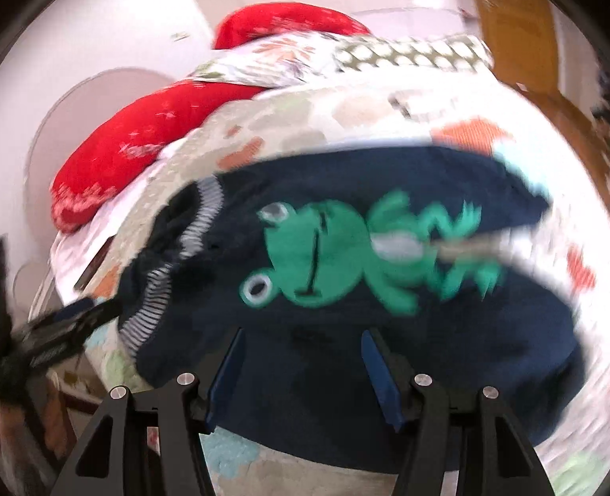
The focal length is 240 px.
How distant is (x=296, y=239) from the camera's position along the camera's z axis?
0.192m

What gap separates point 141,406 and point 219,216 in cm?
23.0

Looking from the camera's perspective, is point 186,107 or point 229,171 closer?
point 229,171

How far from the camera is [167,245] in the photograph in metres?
0.267

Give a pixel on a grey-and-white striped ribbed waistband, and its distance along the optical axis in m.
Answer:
(157,292), 0.217 m

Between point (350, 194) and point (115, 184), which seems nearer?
point (350, 194)

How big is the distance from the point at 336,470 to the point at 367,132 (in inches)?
13.67

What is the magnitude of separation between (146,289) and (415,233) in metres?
0.262

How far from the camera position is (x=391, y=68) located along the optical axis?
0.457 m

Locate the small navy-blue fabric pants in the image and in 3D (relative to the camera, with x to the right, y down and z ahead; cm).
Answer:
[346,331], at (2.6, 5.1, 14.3)

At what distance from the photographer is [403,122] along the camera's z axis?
282 millimetres

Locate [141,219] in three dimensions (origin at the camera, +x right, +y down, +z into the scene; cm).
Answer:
(-31.6, -6.2, 39.5)

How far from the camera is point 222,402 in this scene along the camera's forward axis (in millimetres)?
69

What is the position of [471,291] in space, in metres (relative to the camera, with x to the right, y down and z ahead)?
(0.100, 0.024, 0.119)

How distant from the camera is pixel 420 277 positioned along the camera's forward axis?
0.136 metres

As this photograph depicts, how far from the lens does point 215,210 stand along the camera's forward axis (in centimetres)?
27.6

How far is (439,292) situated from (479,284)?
0.027 m

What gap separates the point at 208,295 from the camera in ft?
0.660

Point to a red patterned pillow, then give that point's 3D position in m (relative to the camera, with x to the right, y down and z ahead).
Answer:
(140, 149), at (-0.515, -0.324, 0.597)
